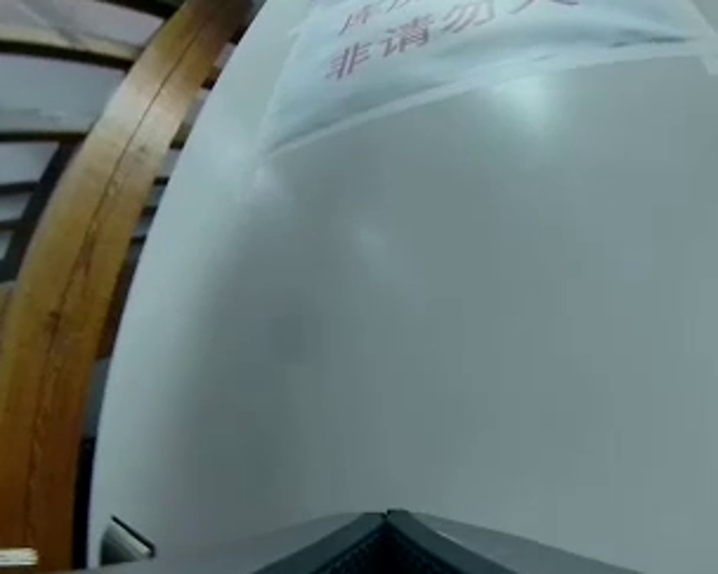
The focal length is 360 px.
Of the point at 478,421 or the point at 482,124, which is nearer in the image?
the point at 478,421

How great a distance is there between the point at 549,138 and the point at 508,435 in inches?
4.94

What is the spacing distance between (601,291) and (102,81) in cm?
96.3

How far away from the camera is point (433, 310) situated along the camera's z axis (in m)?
0.134

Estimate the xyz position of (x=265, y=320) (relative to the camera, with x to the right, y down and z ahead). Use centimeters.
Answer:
(-4.7, 1.6, 17.8)

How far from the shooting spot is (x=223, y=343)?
188mm

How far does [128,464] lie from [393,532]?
20.0 centimetres

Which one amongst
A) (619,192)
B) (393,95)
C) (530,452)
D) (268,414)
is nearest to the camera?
(530,452)

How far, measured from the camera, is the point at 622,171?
0.118 meters

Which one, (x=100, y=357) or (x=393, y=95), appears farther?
(x=100, y=357)

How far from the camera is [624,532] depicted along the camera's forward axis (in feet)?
0.230

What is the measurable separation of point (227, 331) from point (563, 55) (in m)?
0.232

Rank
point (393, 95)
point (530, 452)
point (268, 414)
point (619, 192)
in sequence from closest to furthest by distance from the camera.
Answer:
point (530, 452), point (619, 192), point (268, 414), point (393, 95)

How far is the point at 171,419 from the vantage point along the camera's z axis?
18.7 cm

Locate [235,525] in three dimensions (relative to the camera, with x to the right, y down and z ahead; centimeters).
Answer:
(-5.9, 10.6, 13.7)

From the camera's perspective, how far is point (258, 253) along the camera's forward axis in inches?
7.99

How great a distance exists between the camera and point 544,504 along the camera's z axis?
0.280ft

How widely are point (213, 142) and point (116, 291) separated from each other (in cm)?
47.6

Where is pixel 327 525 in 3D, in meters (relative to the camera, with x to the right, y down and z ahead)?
(-0.010, 0.067, 0.087)

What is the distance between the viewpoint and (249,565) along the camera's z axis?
65mm

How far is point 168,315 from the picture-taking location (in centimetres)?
22.8

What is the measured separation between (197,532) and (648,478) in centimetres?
19.4

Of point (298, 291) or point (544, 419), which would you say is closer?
point (544, 419)
